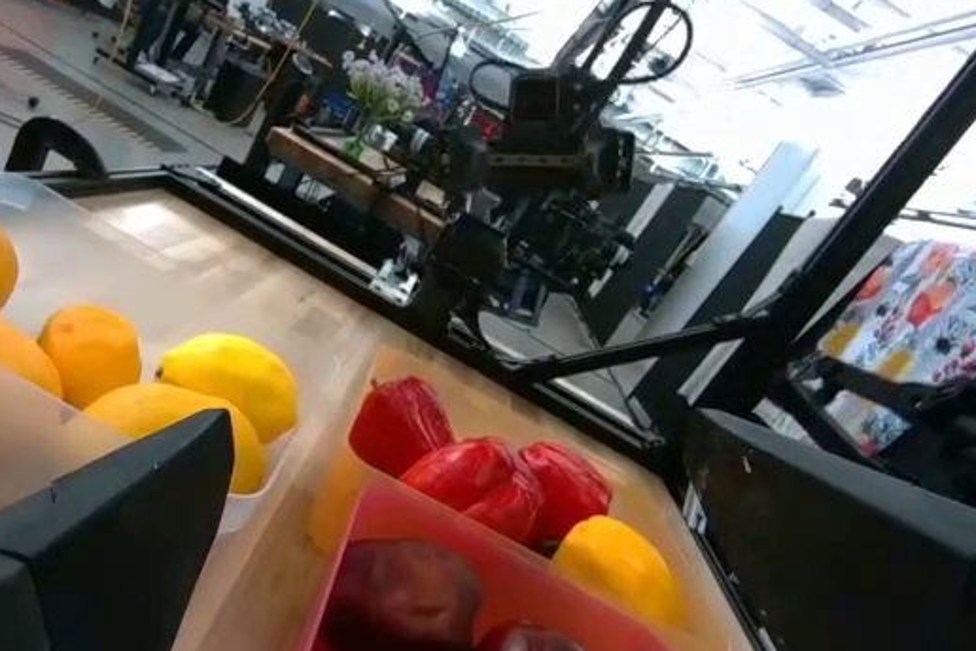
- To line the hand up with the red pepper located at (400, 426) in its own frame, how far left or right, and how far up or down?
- 0.019 meters to the left, then 0.150 meters down
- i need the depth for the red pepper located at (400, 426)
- 0.425 meters
